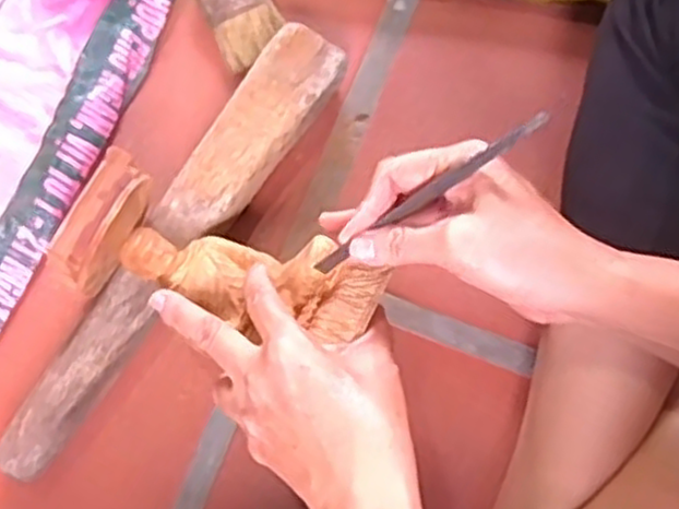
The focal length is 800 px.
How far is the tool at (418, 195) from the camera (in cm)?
40.1
